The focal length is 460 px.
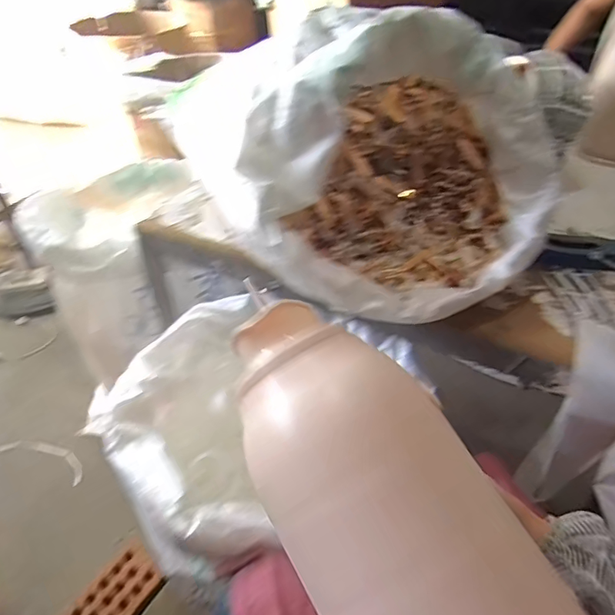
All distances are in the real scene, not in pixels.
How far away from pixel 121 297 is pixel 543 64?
0.84m

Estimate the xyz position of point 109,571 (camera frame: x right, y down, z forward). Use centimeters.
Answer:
(-39.4, 52.5, 93.0)

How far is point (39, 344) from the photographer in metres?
1.63

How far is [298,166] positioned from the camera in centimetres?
50.9

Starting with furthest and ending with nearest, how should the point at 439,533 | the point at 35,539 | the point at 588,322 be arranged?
the point at 35,539 → the point at 588,322 → the point at 439,533

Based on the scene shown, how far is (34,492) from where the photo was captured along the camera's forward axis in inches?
46.03

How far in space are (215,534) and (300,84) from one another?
468mm

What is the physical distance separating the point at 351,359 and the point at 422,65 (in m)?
0.43

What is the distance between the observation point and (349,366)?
0.30 metres

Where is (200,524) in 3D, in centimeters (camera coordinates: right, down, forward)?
(-10.5, 21.3, 45.8)

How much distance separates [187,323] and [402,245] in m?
0.30

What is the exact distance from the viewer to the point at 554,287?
0.59 m

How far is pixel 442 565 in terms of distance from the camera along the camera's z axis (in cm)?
26.0

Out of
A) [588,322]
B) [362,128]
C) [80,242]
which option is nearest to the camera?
[588,322]

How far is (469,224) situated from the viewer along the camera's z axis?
611 millimetres

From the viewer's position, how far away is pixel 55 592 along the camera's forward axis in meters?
1.03

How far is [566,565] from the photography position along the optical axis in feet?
1.08

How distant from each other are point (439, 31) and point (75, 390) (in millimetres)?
1617

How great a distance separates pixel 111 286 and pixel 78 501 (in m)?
0.64

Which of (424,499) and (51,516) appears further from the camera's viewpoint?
(51,516)

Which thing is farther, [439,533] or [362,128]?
[362,128]

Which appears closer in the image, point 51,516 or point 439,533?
point 439,533

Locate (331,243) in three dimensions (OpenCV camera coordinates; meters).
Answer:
(0.030, -0.080, 0.580)
